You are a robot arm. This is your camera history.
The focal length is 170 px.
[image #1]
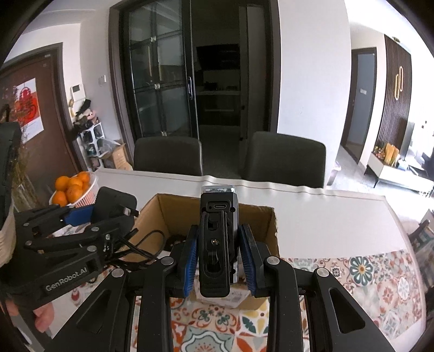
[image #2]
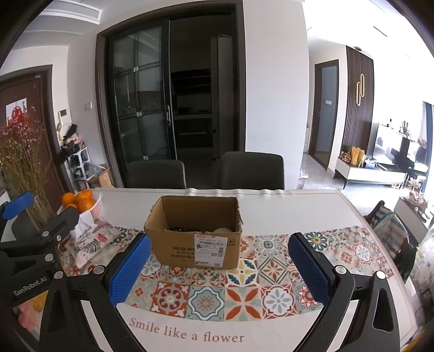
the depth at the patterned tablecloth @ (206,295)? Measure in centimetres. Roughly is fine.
36 cm
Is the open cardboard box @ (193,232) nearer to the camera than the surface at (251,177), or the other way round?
The open cardboard box @ (193,232)
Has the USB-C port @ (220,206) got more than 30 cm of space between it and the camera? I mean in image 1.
No
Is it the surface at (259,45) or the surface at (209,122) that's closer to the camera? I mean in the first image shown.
The surface at (259,45)
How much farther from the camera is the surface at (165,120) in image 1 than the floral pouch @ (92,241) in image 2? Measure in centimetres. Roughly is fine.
108 cm
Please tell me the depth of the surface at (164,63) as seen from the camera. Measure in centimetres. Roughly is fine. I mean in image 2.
122 cm
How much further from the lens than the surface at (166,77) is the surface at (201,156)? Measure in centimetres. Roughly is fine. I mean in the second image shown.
187 cm
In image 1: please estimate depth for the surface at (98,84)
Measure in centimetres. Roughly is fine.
121 cm
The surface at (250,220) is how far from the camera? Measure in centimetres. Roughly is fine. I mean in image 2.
61 cm
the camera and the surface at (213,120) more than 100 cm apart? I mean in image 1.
Yes
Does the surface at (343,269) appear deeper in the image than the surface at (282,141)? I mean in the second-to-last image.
No
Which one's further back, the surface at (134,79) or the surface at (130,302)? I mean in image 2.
The surface at (134,79)
